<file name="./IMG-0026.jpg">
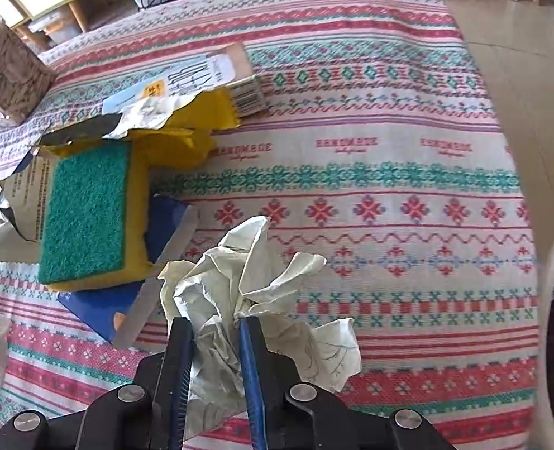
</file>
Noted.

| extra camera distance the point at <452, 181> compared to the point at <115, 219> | 3.9 cm |
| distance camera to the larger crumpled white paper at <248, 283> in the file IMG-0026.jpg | 12.4 cm |
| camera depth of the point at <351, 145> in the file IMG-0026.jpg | 21.8 cm |
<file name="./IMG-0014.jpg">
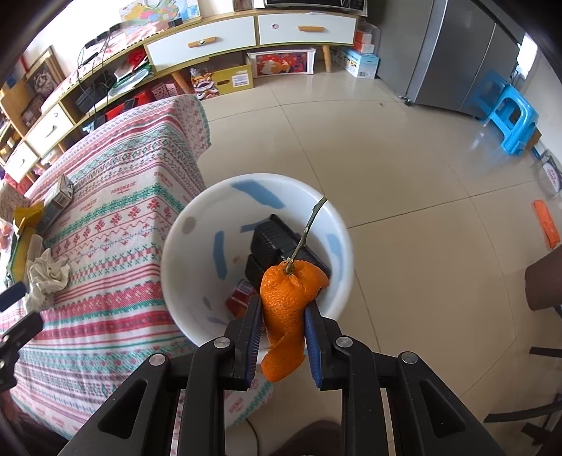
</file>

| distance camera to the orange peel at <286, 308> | 10.7 cm |
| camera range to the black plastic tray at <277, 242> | 25.9 cm |
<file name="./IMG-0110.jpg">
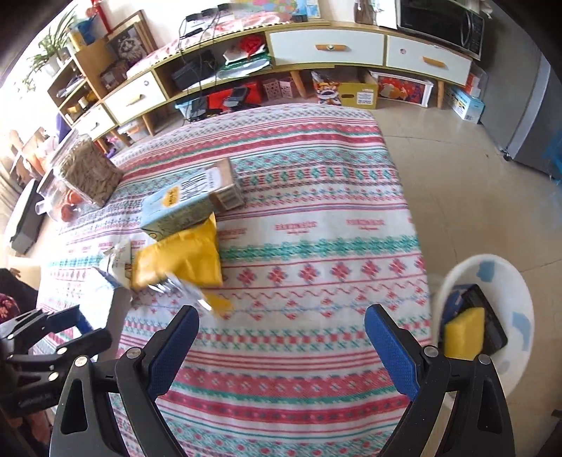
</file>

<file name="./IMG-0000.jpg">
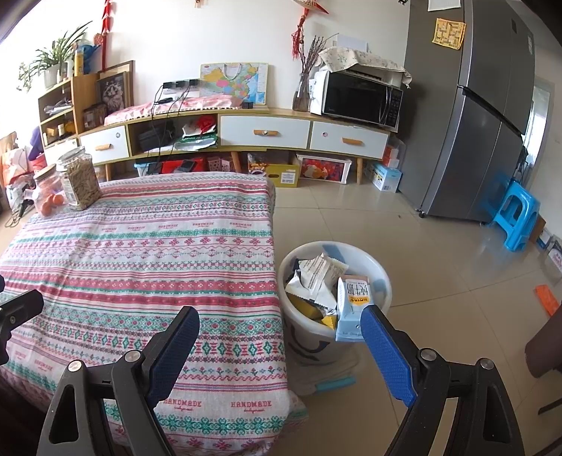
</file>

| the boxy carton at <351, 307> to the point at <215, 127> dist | 119.3 cm |
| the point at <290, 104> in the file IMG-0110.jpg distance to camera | 31.1 cm |
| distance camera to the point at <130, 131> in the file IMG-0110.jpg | 93.8 cm |
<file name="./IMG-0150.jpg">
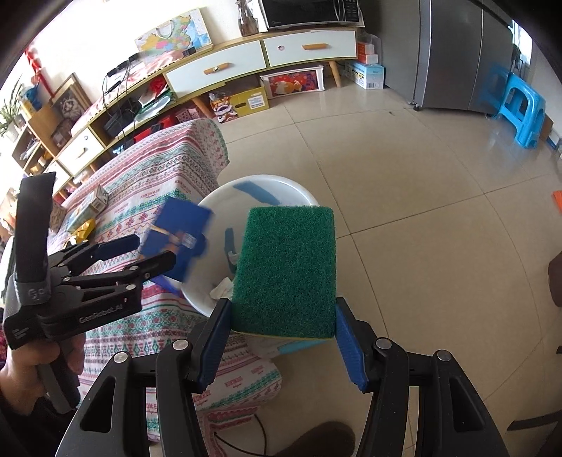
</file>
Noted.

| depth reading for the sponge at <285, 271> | 12.5 cm |
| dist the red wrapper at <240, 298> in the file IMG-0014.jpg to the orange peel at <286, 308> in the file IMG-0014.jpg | 22.4 cm |
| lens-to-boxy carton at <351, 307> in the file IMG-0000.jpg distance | 26.1 cm |
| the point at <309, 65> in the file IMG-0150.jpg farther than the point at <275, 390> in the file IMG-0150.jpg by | 49.7 cm |
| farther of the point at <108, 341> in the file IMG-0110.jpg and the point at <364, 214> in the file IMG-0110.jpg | the point at <364, 214> in the file IMG-0110.jpg |
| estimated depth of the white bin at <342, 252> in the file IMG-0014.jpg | 19.0 cm |
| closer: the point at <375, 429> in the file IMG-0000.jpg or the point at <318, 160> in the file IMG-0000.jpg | the point at <375, 429> in the file IMG-0000.jpg |
